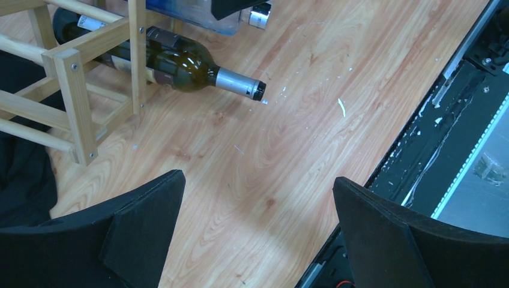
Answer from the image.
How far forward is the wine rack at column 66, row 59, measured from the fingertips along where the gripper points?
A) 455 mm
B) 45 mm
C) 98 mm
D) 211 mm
C
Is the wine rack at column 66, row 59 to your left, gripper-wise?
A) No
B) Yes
B
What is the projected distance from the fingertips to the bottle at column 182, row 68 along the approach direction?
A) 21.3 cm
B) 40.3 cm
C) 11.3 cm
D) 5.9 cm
A
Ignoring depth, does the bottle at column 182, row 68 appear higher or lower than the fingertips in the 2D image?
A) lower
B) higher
B
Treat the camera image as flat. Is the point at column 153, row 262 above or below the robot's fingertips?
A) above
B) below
B
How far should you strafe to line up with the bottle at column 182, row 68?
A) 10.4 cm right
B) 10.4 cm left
B
